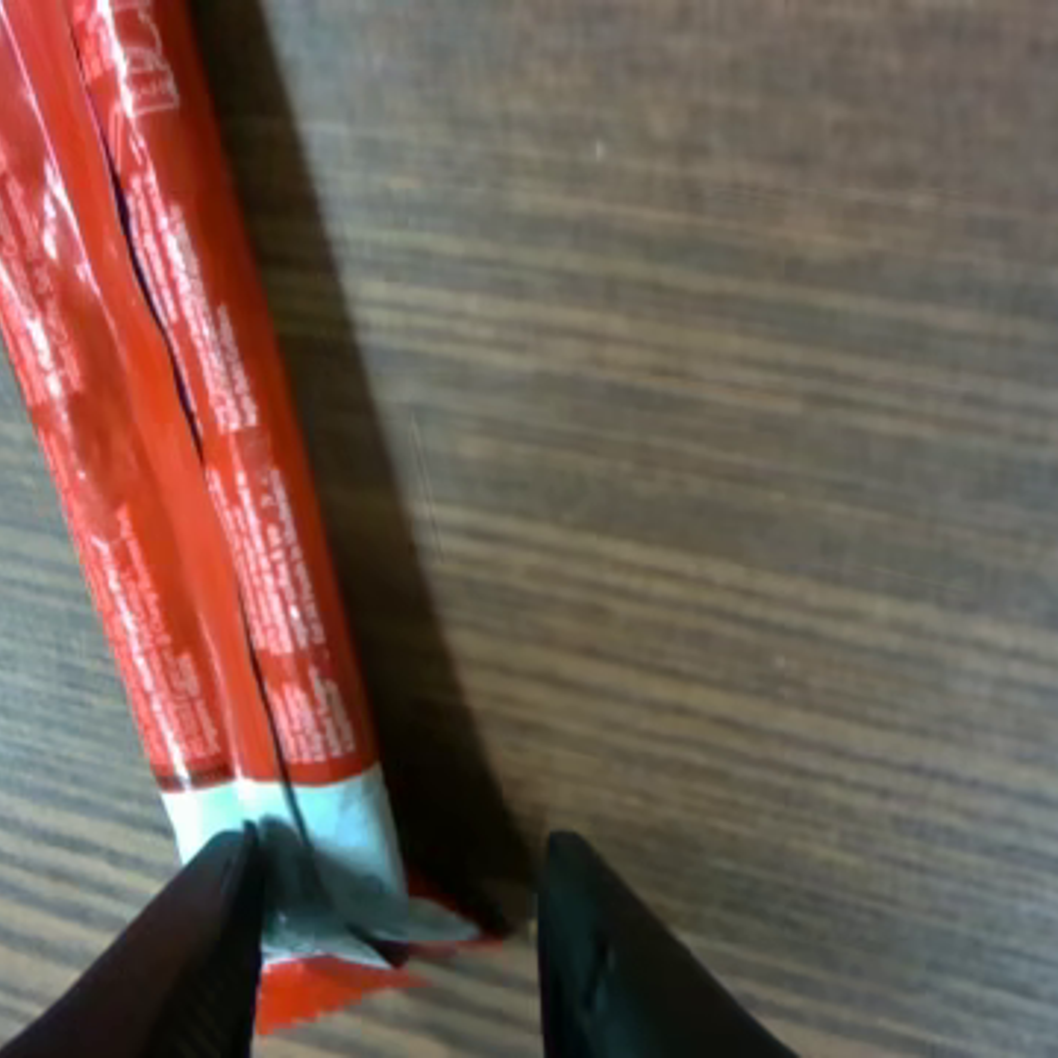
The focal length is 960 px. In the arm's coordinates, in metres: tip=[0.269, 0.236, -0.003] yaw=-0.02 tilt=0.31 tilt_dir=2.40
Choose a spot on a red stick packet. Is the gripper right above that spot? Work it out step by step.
Red stick packet: pixel (151, 368)
Going straight down, the gripper lands at: (401, 866)
Offset right in the image ≈ -0.025 m
Offset up in the image ≈ 0.050 m
Image right, in the arm's axes = (cos(yaw), sin(yaw)) = (cos(-0.02), sin(-0.02)) = (1.000, -0.020)
Image up, in the arm's axes = (-sin(yaw), cos(yaw)) = (0.020, 1.000)
Move = offset right × image right + offset up × image up = -0.025 × (1.000, -0.020) + 0.050 × (0.020, 1.000) = (-0.024, 0.051) m
New position = tip + move = (0.269, 0.236) + (-0.024, 0.051) = (0.245, 0.287) m
Distance to move = √((-0.024)² + 0.051²) = 0.056 m
Lined up (within 0.02 m)? 0.056 ≥ 0.02, so no
